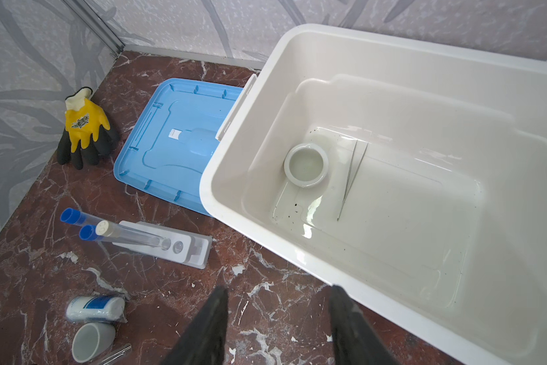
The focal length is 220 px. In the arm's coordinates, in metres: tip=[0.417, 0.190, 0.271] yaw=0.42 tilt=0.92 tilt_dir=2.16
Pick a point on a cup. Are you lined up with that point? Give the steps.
Cup: at (93, 339)
Going straight down, the gripper lands at: (314, 283)
Offset right in the image ~ -0.332 m
Offset up in the image ~ -0.067 m
Image right, in the arm's axes = (cos(yaw), sin(yaw)) = (cos(0.42), sin(0.42)) = (0.913, 0.408)
Image up, in the arm's axes = (-sin(yaw), cos(yaw)) = (-0.408, 0.913)
Move = offset right * image right + offset up * image up = -0.332 * (0.913, 0.408) + (-0.067) * (-0.408, 0.913) = (-0.276, -0.197) m
New position = tip + move = (0.417, 0.190) + (-0.276, -0.197) = (0.141, -0.007) m
Length of the move = sqrt((-0.276)**2 + (-0.197)**2) = 0.339 m
Lined up (within 0.02 m)? 0.339 >= 0.02, so no
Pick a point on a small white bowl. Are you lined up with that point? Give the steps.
Small white bowl: at (307, 157)
Going straight down, the gripper lands at: (314, 283)
Offset right in the image ~ 0.004 m
Offset up in the image ~ 0.179 m
Image right, in the arm's axes = (cos(yaw), sin(yaw)) = (cos(0.42), sin(0.42)) = (0.913, 0.408)
Image up, in the arm's axes = (-sin(yaw), cos(yaw)) = (-0.408, 0.913)
Move = offset right * image right + offset up * image up = 0.004 * (0.913, 0.408) + 0.179 * (-0.408, 0.913) = (-0.069, 0.165) m
New position = tip + move = (0.417, 0.190) + (-0.069, 0.165) = (0.348, 0.355) m
Length of the move = sqrt((-0.069)**2 + 0.165**2) = 0.179 m
Lined up (within 0.02 m)? 0.179 >= 0.02, so no
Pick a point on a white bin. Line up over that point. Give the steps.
White bin: at (461, 244)
Going straight down, the gripper lands at: (314, 283)
Offset right in the image ~ 0.201 m
Offset up in the image ~ 0.043 m
Image right, in the arm's axes = (cos(yaw), sin(yaw)) = (cos(0.42), sin(0.42)) = (0.913, 0.408)
Image up, in the arm's axes = (-sin(yaw), cos(yaw)) = (-0.408, 0.913)
Move = offset right * image right + offset up * image up = 0.201 * (0.913, 0.408) + 0.043 * (-0.408, 0.913) = (0.166, 0.121) m
New position = tip + move = (0.417, 0.190) + (0.166, 0.121) = (0.583, 0.311) m
Length of the move = sqrt(0.166**2 + 0.121**2) = 0.205 m
Lined up before moving (within 0.02 m)? 0.205 >= 0.02, so no
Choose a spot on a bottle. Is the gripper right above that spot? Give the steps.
Bottle: at (86, 309)
Going straight down, the gripper lands at: (314, 283)
Offset right in the image ~ -0.354 m
Offset up in the image ~ -0.030 m
Image right, in the arm's axes = (cos(yaw), sin(yaw)) = (cos(0.42), sin(0.42)) = (0.913, 0.408)
Image up, in the arm's axes = (-sin(yaw), cos(yaw)) = (-0.408, 0.913)
Move = offset right * image right + offset up * image up = -0.354 * (0.913, 0.408) + (-0.030) * (-0.408, 0.913) = (-0.311, -0.172) m
New position = tip + move = (0.417, 0.190) + (-0.311, -0.172) = (0.106, 0.018) m
Length of the move = sqrt((-0.311)**2 + (-0.172)**2) = 0.355 m
Lined up (within 0.02 m)? 0.355 >= 0.02, so no
